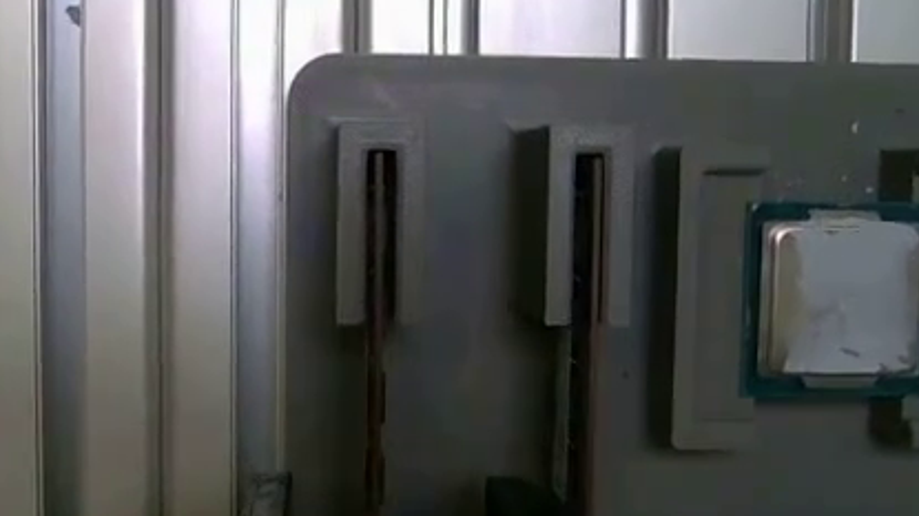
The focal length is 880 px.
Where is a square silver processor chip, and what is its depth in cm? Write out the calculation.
Pixel: (842, 308)
Edge pixels: (840, 384), (845, 212)
Apparent span = sqrt((845 - 840)^2 + (384 - 212)^2) = 172 px
Real span: about 3.3 cm
Depth = focal length * real span / apparent span = 880 * 3.3 / 172 = 16.9 cm
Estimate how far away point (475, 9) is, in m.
0.177
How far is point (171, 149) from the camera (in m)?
0.177
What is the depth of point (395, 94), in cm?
16.9
